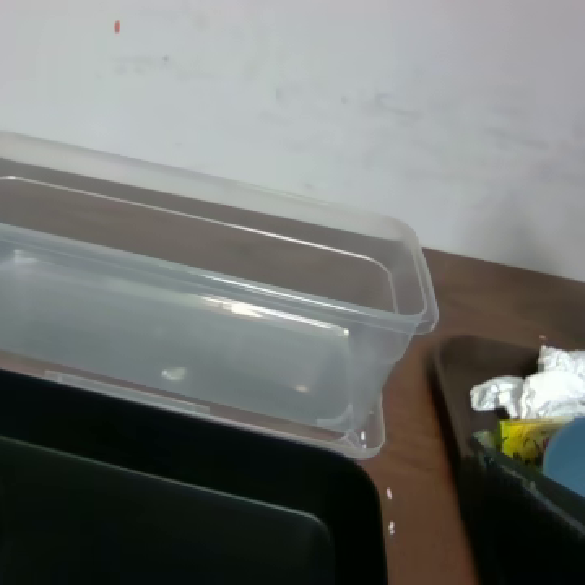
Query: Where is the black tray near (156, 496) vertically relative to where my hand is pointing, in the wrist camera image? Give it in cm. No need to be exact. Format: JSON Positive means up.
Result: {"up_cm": -15}
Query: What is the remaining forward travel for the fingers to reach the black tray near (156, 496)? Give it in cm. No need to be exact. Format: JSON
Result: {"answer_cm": 13}
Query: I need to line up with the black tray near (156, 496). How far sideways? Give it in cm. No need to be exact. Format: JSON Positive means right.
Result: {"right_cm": -4}
